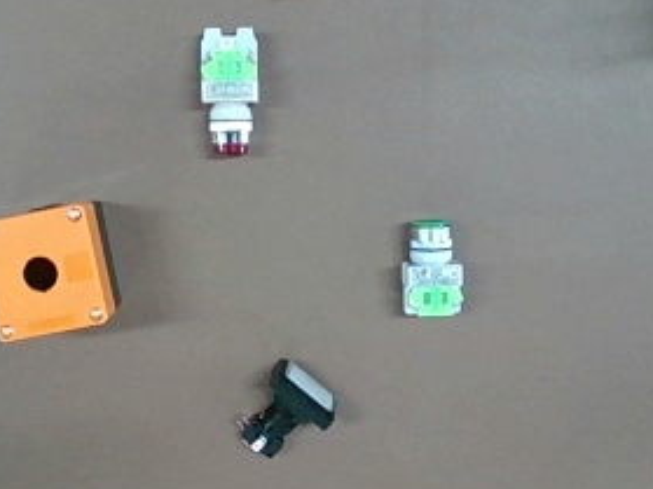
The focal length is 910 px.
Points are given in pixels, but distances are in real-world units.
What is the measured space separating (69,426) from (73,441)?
11 millimetres

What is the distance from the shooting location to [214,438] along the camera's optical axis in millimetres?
639

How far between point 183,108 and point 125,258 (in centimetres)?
11.1

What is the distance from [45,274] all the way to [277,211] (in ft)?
0.532

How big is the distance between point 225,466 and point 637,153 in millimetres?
362

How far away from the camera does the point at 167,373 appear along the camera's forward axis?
0.631m

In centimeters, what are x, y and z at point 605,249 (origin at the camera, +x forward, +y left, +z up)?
(64.7, -19.3, -0.3)

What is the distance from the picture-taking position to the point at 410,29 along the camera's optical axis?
24.45 inches

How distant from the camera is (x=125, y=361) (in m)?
0.628

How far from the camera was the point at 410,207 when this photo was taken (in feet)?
2.078

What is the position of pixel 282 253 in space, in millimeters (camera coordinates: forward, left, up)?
(629, 32, -7)

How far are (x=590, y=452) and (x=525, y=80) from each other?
26.8 cm

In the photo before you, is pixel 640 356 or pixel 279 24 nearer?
pixel 279 24

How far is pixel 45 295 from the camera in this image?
0.558m

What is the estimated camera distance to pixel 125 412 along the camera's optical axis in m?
0.632

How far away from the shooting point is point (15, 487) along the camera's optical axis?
2.071ft

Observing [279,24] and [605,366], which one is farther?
[605,366]

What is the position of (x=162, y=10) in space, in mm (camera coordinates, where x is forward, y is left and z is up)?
(606, 111, 158)

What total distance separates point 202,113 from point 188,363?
0.174 metres

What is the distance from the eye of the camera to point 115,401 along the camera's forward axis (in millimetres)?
631
